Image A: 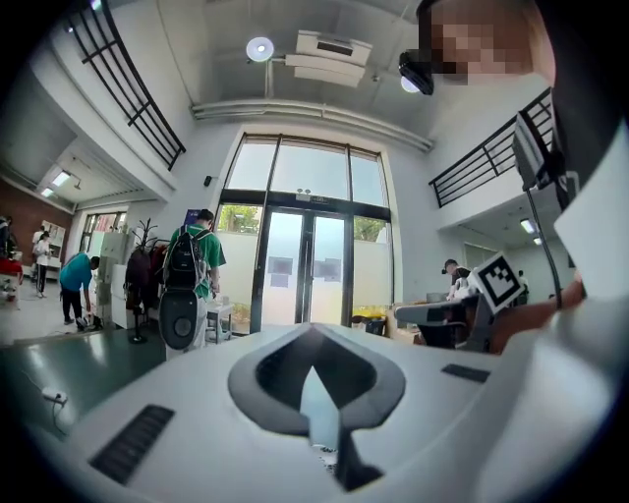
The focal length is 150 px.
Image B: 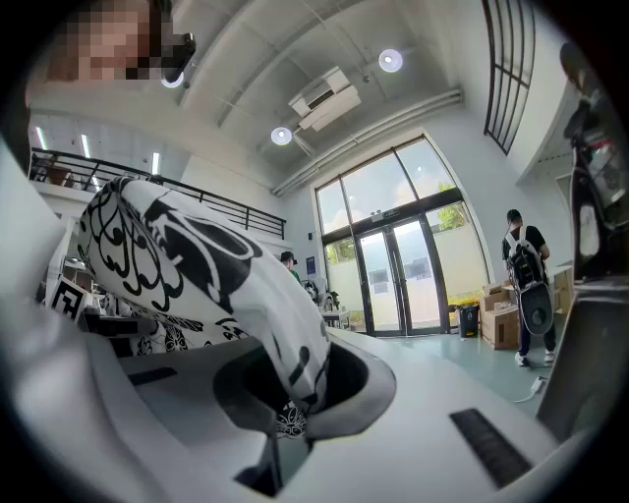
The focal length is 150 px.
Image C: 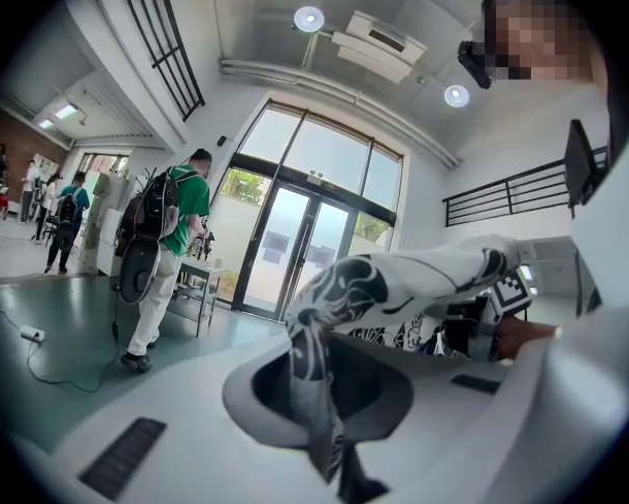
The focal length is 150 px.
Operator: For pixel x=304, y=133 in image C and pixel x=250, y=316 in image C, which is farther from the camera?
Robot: pixel x=304, y=133 in image C
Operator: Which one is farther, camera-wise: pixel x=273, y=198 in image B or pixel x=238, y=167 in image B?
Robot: pixel x=273, y=198 in image B
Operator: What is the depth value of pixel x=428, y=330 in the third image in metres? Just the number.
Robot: 0.26
